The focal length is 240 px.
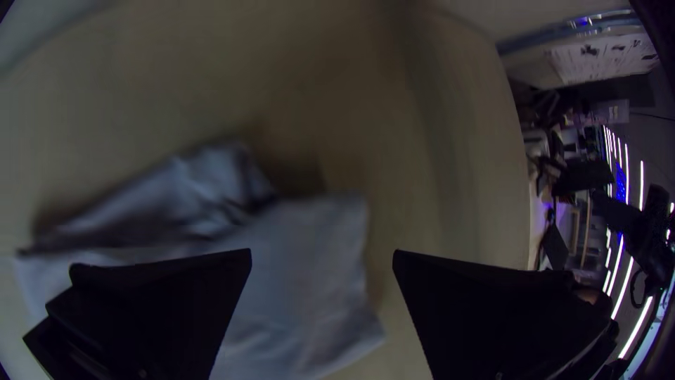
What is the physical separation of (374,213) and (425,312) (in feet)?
0.582

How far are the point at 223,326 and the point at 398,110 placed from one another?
0.277 metres

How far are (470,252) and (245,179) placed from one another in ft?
1.165

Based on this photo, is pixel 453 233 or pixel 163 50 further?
pixel 453 233

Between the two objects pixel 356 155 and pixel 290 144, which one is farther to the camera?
pixel 356 155

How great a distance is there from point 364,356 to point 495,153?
424mm

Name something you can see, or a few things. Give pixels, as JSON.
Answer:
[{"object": "t-shirt", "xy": [302, 275]}]

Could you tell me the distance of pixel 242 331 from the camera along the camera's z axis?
18.6 cm

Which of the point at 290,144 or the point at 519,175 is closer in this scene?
the point at 290,144

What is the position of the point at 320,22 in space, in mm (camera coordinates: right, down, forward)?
(-2, -197, 230)

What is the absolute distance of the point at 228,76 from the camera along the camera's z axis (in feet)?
0.622

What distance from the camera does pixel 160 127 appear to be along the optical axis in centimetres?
16.5

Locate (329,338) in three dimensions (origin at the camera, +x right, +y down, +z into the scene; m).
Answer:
(0.007, 0.149, 0.217)

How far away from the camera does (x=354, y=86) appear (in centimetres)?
24.5

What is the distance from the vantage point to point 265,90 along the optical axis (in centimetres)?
20.4

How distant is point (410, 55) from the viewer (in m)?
0.288

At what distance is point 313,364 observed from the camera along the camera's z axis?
214 millimetres

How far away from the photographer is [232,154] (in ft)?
0.591
